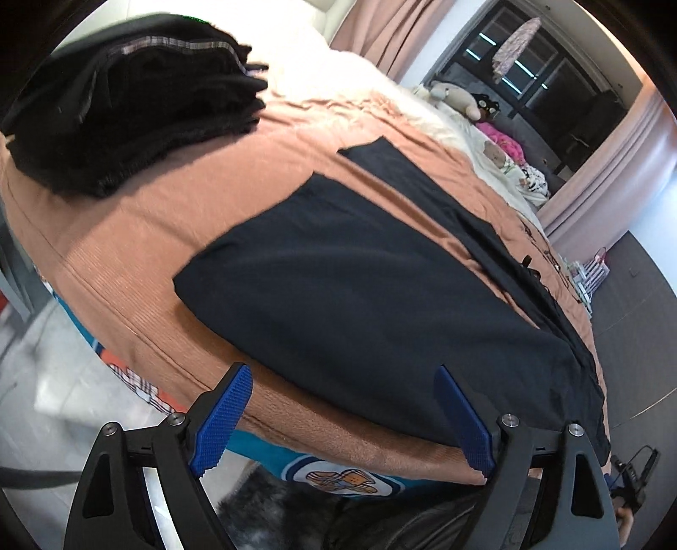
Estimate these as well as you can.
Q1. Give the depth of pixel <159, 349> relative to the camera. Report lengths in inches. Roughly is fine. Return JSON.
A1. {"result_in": 4}

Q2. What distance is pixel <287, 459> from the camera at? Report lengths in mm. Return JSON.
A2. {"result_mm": 257}

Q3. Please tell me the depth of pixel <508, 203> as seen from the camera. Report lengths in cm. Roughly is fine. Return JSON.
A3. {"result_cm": 90}

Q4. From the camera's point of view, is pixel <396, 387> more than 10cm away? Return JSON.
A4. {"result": true}

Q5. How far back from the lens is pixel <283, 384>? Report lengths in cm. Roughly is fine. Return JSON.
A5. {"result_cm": 13}

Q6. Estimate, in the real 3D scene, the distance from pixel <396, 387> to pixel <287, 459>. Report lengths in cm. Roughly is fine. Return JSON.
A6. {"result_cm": 20}

